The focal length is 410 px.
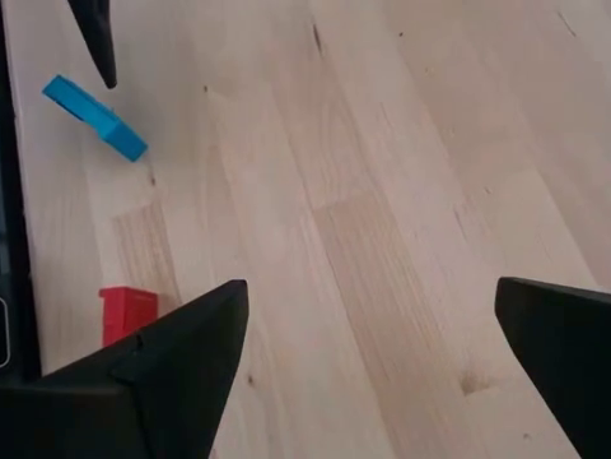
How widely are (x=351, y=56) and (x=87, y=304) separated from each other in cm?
24.0

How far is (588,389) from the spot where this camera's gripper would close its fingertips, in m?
0.05

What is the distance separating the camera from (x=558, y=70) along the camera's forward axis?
259 millimetres

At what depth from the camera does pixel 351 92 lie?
0.918 feet

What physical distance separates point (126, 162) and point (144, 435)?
0.865 ft

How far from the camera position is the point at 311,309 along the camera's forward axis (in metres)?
0.25

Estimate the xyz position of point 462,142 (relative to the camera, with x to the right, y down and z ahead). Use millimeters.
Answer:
(101, -56, 257)

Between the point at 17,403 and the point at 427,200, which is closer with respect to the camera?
the point at 17,403

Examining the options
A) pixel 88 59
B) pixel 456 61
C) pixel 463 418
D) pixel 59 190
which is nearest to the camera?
pixel 463 418

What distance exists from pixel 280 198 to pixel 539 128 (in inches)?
6.74

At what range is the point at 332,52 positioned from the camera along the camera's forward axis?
0.29 meters

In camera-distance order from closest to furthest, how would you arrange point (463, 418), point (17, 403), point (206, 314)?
point (17, 403) → point (206, 314) → point (463, 418)

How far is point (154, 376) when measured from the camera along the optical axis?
0.07 m

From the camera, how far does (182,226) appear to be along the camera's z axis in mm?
275

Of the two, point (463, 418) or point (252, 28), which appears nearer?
point (463, 418)

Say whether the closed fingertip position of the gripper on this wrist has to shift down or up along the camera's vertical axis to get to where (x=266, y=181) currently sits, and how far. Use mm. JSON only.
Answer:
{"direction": "up", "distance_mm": 49}

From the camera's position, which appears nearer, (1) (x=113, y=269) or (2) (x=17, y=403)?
(2) (x=17, y=403)

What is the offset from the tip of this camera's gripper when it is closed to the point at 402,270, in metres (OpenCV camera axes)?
(0.039, 0.007, 0.135)

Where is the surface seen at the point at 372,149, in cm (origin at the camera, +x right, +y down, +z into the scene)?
(4.4, -5.2, 26.6)

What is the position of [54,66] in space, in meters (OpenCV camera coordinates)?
(-0.192, -0.125, 0.330)

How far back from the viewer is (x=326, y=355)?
9.36 inches

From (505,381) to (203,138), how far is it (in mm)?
242

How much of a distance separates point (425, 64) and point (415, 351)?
0.19m

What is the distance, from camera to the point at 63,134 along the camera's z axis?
12.27 inches

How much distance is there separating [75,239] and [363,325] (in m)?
0.20

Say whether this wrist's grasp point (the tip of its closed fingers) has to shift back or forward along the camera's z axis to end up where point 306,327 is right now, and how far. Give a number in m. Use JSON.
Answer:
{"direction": "forward", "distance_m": 0.136}

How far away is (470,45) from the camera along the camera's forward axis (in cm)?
27.5
